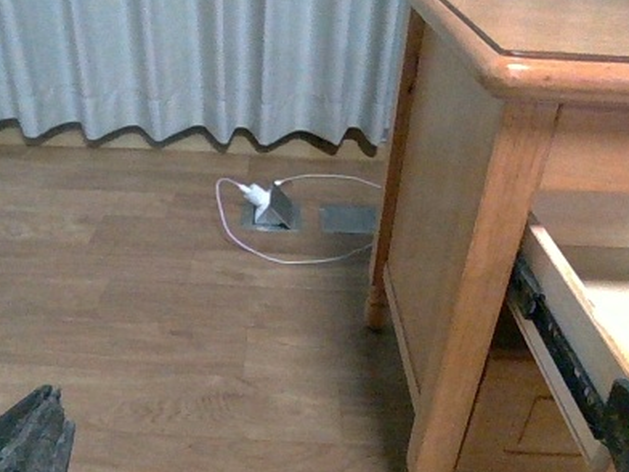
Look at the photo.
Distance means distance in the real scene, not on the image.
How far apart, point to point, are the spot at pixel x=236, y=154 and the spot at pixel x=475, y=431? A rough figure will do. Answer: 1108 mm
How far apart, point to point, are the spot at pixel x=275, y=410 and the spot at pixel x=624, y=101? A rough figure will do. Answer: 578 mm
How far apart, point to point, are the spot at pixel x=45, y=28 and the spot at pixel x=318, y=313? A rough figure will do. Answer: 938 mm
